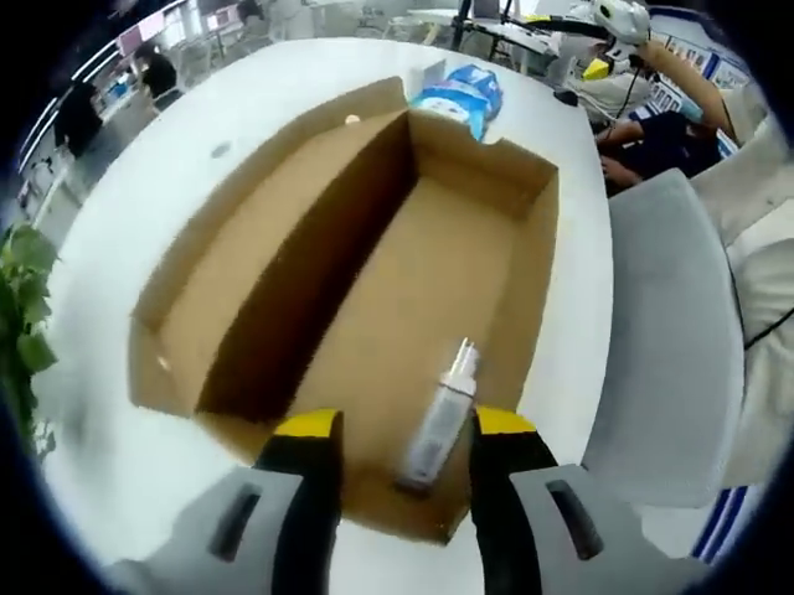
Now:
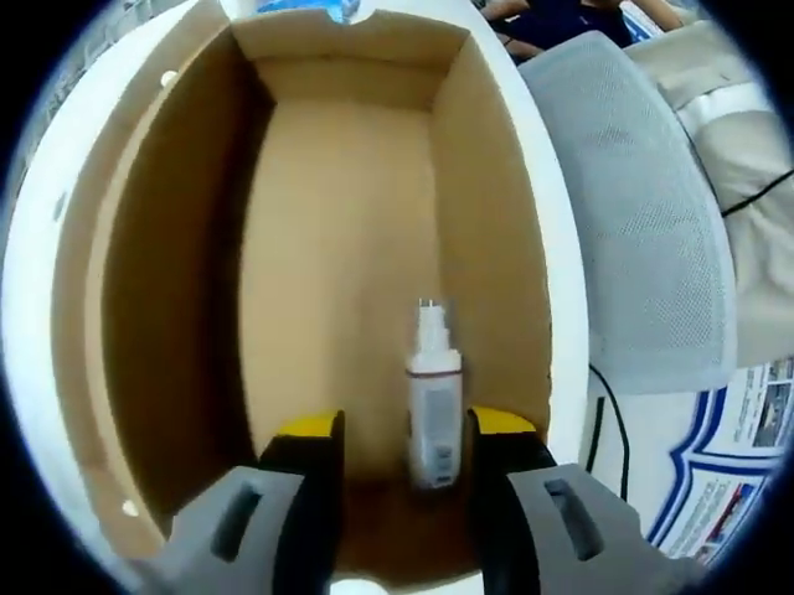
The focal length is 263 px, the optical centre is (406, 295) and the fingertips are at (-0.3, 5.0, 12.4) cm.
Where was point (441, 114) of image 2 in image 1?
[526, 226]
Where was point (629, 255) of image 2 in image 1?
[655, 376]
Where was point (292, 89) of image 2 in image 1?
[434, 173]
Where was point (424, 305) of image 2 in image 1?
[467, 344]
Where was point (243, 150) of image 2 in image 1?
[385, 209]
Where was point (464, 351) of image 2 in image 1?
[482, 386]
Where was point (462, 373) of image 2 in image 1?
[472, 398]
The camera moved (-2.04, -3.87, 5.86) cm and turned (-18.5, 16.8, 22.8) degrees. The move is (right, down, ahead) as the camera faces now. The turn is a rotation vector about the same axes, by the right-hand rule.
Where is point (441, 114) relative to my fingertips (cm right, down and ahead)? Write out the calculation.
Same point in image 1: (526, 226)
Lens distortion: too large to triangulate
Depth ≈ 15.6 cm
Right of the camera ≈ 2.5 cm
Down from the camera ≈ -13.1 cm
From the fingertips = (right, down, depth) - fingertips = (2.5, -13.1, 15.6) - (-0.3, 5.0, 12.4) = (2.8, -18.1, 3.2) cm
Would the fingertips close on that exact spot? no
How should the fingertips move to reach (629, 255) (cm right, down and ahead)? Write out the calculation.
Same point in image 1: (655, 376)
Lens distortion: too large to triangulate
Depth ≈ 19.7 cm
Right of the camera ≈ 23.2 cm
Down from the camera ≈ -4.1 cm
From the fingertips = (right, down, depth) - fingertips = (23.2, -4.1, 19.7) - (-0.3, 5.0, 12.4) = (23.5, -9.1, 7.3) cm
Would the fingertips close on that exact spot? no
